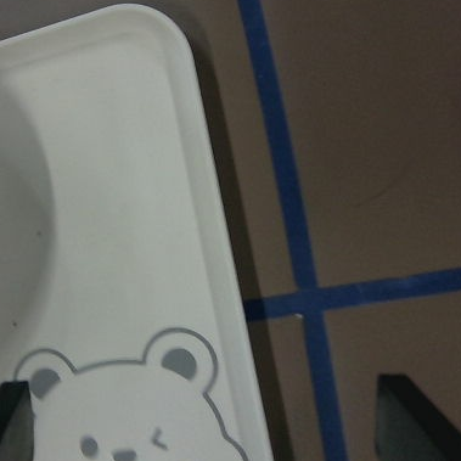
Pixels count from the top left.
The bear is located 4.9 inches from the end effector's fingertips.
